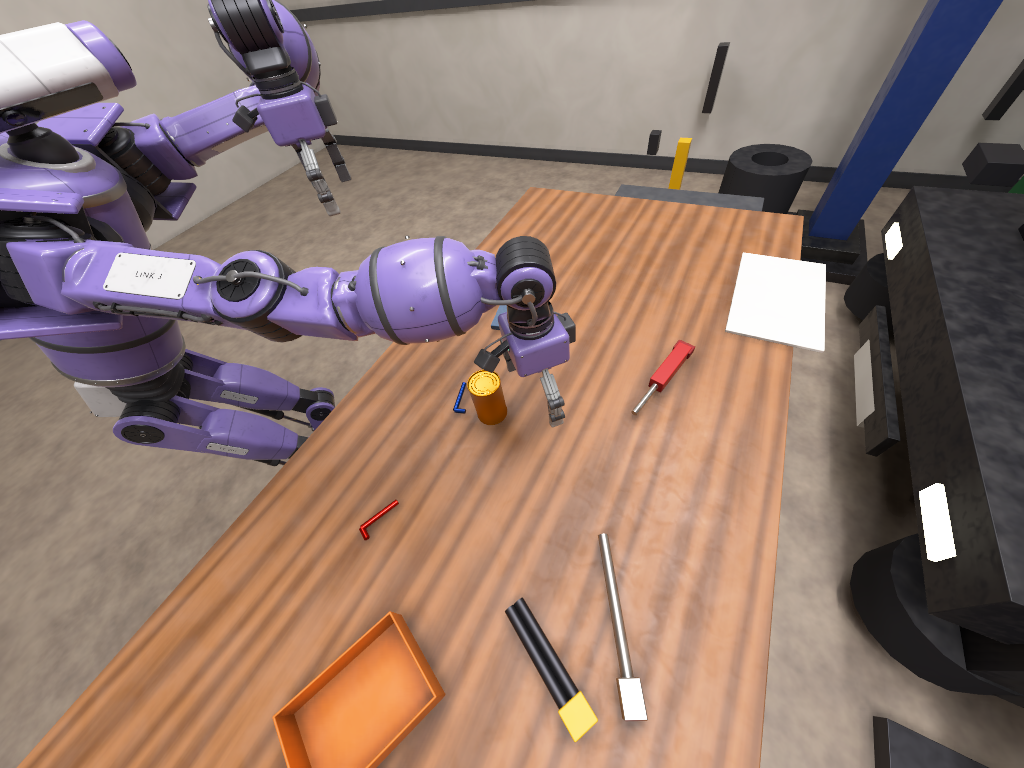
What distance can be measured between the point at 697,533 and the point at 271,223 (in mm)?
4032

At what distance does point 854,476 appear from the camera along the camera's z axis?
4.589ft

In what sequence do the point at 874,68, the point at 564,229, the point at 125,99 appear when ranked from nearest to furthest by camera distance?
the point at 564,229 < the point at 874,68 < the point at 125,99

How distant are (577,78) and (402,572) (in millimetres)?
3559

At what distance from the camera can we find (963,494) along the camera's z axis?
0.844 meters

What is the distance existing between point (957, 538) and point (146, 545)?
2685 mm

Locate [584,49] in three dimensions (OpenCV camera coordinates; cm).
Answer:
(53.1, -245.1, 269.5)

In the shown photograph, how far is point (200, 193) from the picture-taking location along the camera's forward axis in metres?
3.439

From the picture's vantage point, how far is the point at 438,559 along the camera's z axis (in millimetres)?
586

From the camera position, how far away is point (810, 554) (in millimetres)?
1261

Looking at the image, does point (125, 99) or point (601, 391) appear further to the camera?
point (125, 99)

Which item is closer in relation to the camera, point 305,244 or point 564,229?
point 564,229

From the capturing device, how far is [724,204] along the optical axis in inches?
48.43

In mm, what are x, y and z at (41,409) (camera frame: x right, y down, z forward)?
(-2771, 150, 2166)

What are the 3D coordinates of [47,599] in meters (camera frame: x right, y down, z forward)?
(-1.867, 0.866, 1.478)

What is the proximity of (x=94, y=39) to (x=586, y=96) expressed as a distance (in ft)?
10.486

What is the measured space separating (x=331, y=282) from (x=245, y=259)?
0.346ft

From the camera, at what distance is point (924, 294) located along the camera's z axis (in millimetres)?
1214

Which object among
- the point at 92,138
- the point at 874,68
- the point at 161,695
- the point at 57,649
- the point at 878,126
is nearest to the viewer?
the point at 161,695

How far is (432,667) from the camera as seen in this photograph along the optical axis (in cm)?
50.2

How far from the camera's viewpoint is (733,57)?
2388 mm

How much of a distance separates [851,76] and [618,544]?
10.771 feet

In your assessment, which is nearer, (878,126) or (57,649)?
(57,649)
